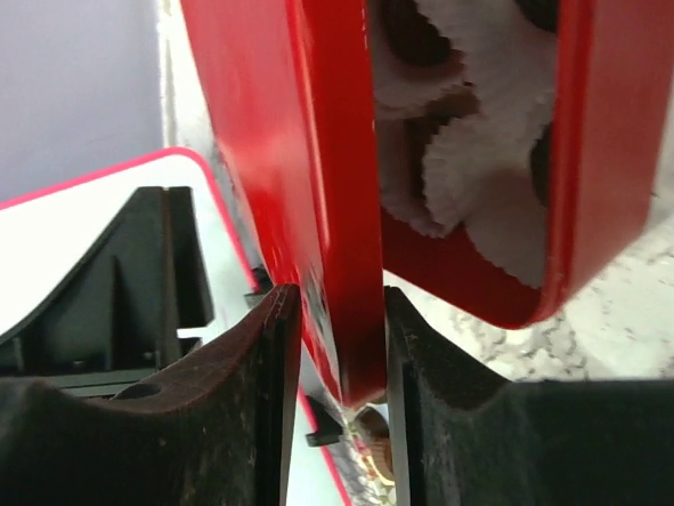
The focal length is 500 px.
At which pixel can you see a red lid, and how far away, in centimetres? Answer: (294, 129), 10.7 cm
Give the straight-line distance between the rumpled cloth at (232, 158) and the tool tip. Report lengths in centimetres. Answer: Rumpled cloth not found
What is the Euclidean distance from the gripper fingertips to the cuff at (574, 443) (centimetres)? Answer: Not in the image
